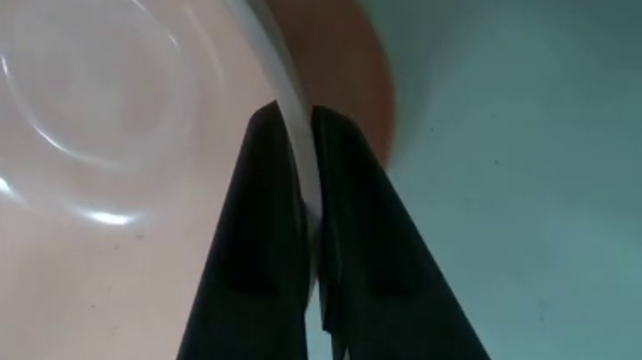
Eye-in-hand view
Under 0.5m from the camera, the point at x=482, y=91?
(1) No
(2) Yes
(2) Yes

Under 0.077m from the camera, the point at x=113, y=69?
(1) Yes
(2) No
(2) No

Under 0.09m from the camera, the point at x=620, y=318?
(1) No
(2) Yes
(1) No

